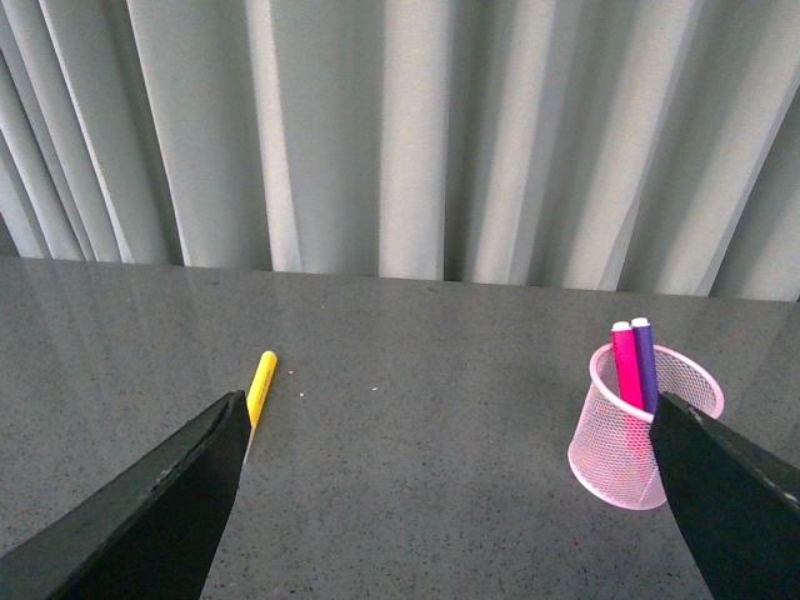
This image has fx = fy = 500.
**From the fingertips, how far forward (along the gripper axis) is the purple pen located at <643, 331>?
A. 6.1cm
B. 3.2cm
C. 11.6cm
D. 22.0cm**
D.

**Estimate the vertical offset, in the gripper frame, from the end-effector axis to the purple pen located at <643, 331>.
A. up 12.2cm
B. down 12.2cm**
B.

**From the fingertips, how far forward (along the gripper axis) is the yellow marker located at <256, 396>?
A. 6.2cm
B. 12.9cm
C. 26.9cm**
C.

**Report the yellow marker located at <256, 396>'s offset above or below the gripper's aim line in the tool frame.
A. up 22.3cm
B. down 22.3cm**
B.

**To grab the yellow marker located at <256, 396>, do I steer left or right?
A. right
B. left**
B.

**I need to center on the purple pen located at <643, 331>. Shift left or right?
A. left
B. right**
B.

